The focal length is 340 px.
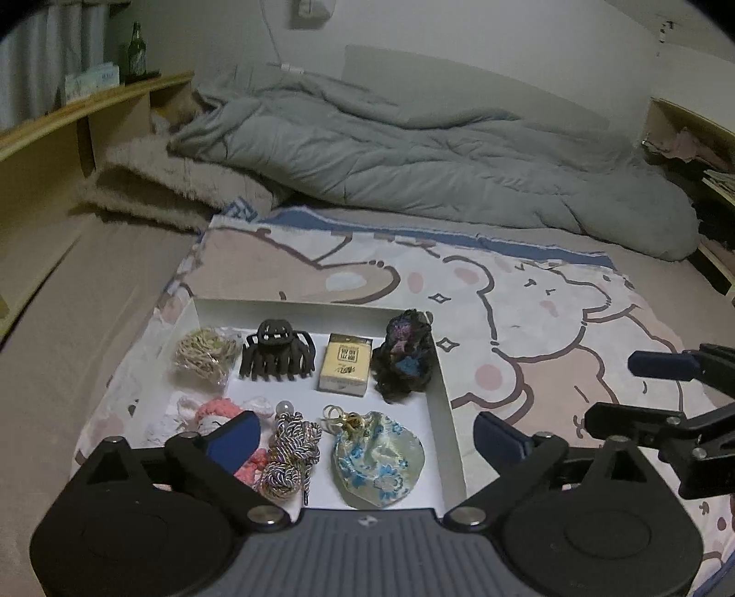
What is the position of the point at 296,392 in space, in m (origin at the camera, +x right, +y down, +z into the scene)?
(-0.080, 0.066, 0.385)

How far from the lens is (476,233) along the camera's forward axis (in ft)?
2.441

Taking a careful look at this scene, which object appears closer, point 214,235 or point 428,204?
point 214,235

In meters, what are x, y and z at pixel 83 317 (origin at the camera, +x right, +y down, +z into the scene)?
(-0.460, -0.030, 0.416)

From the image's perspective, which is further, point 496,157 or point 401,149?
point 496,157

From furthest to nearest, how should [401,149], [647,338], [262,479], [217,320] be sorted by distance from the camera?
1. [401,149]
2. [647,338]
3. [217,320]
4. [262,479]

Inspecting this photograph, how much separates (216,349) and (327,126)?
26.68 inches

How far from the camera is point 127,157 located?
0.519 meters

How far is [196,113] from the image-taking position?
22.15 inches

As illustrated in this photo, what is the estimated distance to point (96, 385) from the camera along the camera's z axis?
0.345m

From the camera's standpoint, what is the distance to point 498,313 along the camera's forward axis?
1.752 ft

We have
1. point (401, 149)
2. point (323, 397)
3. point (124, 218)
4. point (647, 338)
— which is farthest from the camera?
point (401, 149)

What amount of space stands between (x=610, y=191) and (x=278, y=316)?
3.804 feet

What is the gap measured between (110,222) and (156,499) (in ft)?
2.694

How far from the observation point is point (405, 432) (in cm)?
33.7

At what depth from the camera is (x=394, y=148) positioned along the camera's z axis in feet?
2.605

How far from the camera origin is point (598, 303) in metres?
0.594

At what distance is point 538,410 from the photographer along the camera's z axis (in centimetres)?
39.8

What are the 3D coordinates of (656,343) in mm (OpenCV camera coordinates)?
(601, 17, 521)

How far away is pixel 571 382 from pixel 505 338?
126mm

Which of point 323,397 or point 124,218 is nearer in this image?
point 323,397

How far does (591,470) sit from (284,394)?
0.351 m

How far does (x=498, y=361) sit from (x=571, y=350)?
0.158 metres
